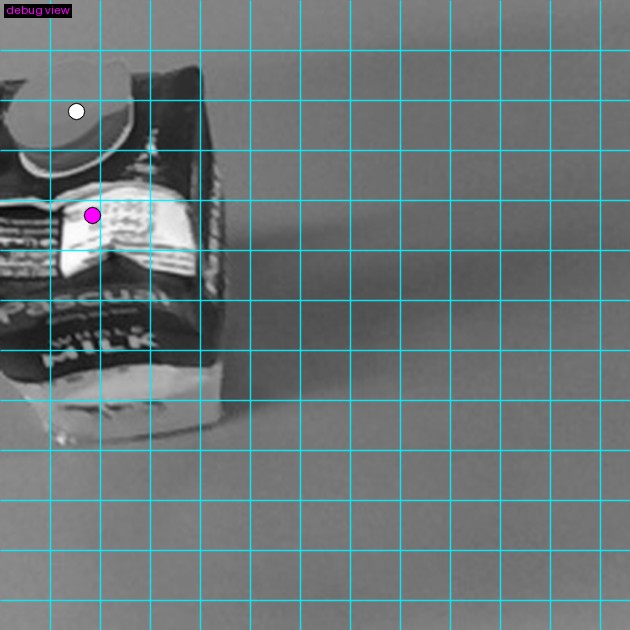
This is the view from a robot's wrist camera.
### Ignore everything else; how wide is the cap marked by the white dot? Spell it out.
Three centimetres

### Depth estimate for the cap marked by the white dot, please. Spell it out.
Twenty-six centimetres

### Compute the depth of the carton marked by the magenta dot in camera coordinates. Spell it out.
Twenty-six centimetres

